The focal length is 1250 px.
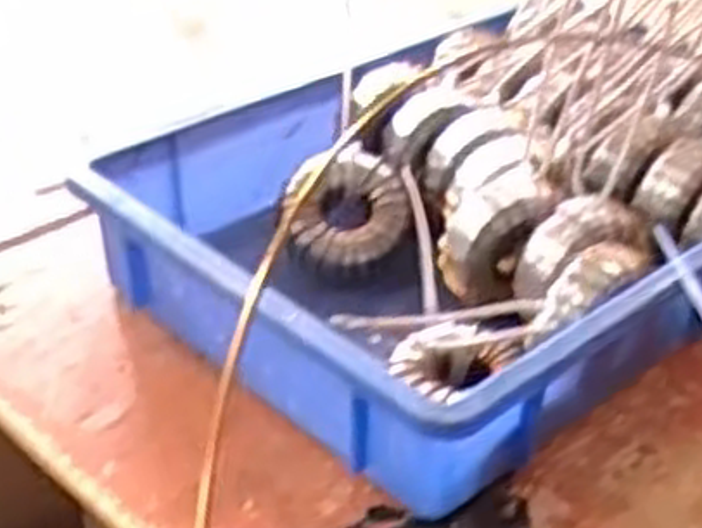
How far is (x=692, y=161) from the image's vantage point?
710mm

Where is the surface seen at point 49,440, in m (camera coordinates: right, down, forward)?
(-0.149, 0.087, 0.631)

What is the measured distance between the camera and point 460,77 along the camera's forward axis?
0.799 m

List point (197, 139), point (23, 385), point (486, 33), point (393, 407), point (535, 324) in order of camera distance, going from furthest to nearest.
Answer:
point (486, 33) → point (197, 139) → point (23, 385) → point (535, 324) → point (393, 407)

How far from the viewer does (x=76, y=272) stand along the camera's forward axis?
74.0 cm

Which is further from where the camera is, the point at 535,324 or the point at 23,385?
the point at 23,385

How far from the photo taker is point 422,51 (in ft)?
2.701

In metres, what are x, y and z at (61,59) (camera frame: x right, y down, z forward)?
(-0.234, -0.165, 1.033)

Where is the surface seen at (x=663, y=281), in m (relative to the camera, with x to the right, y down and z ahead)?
(0.156, 0.009, 0.612)

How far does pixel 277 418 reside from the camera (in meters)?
0.637

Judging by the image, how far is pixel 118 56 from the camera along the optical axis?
105.2 cm

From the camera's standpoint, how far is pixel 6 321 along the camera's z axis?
709mm

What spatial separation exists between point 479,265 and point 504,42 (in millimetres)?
204

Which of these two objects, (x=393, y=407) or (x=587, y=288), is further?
(x=587, y=288)

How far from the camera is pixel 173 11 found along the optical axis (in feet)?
3.609

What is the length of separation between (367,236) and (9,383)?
0.208 metres

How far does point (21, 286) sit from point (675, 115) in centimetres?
40.4

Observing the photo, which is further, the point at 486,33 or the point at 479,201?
the point at 486,33

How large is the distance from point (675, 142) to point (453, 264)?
0.157 metres

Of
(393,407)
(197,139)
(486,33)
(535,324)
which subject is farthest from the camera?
(486,33)

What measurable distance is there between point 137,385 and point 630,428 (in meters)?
0.259

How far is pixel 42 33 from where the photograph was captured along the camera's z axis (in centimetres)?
104.6

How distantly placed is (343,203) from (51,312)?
6.91 inches
